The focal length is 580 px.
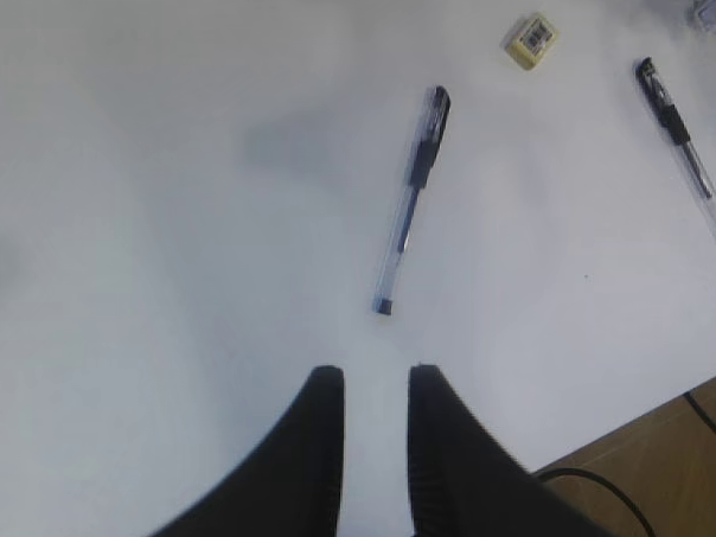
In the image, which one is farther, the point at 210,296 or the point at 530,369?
the point at 530,369

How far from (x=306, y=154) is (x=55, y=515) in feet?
0.73

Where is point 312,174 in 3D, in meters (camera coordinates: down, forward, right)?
(-0.055, 0.340, -0.027)

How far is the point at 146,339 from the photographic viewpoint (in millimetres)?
306

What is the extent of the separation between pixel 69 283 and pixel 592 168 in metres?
0.33

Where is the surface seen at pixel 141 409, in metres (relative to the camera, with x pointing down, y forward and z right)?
(0.072, 0.303, -0.110)

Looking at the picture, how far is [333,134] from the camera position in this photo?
1.133 ft

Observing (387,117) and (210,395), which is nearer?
(210,395)

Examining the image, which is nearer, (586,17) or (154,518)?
(154,518)

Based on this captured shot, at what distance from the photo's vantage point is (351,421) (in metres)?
0.34

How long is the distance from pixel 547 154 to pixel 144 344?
0.28 m

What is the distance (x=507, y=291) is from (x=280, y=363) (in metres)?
0.15

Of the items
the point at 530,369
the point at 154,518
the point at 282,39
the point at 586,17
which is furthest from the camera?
the point at 586,17

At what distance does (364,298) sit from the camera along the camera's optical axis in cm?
34.4

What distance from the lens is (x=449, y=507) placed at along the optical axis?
0.07m

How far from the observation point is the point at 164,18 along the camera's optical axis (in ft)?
1.05

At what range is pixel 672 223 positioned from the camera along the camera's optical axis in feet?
1.37

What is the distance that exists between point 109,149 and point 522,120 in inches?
10.02

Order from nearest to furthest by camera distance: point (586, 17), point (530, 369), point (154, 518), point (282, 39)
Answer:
point (154, 518) < point (282, 39) < point (530, 369) < point (586, 17)

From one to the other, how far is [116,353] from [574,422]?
280mm

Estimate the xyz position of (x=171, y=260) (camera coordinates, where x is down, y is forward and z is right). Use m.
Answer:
(-0.004, 0.312, -0.099)

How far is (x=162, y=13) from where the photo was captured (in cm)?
32.1

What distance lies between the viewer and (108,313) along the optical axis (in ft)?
0.99
